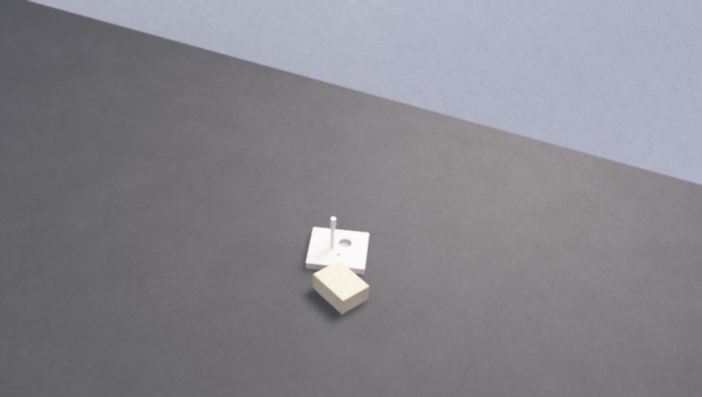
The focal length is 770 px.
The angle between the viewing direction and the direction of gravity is 52°.
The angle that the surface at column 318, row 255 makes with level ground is 0°.
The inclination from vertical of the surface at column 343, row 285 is 90°.
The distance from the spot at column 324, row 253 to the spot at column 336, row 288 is 0.08 metres.
